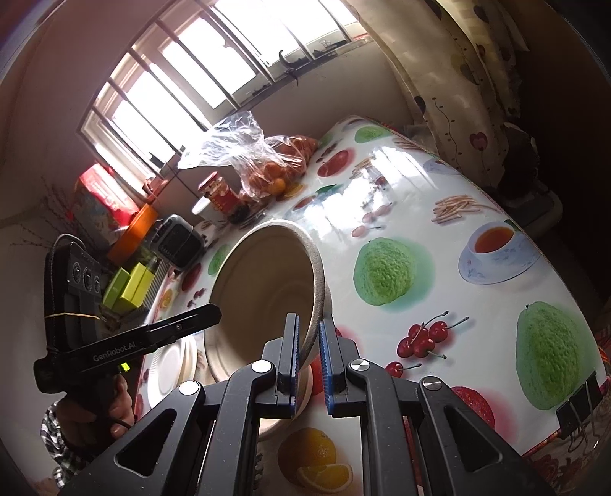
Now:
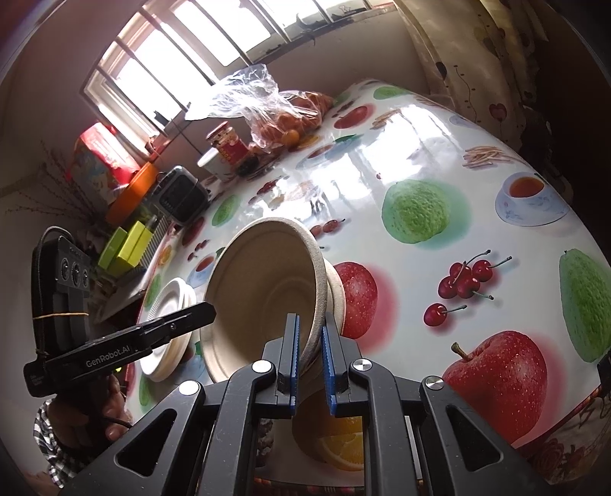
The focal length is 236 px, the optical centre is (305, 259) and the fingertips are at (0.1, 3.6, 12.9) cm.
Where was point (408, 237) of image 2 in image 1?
[374, 299]
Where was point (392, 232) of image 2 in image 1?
[361, 294]
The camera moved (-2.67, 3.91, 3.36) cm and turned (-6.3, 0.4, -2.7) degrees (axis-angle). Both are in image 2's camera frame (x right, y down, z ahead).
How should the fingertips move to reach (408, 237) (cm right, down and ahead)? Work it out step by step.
In image 1: (374, 299)
Lens distortion: too large to triangulate
Depth ≈ 20.3 cm
Right of the camera ≈ 9.5 cm
Down from the camera ≈ -2.0 cm
Offset = (right, down, depth) - fingertips = (9.5, -2.0, 20.3) - (0.1, 3.6, 12.9) = (9.4, -5.6, 7.4) cm
If I closed now, would that point be between the fingertips? no
